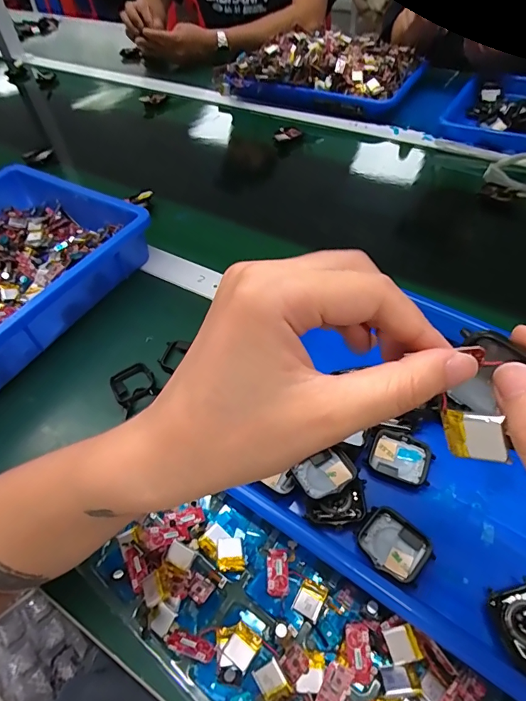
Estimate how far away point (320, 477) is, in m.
0.298
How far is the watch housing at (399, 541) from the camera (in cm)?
28.3
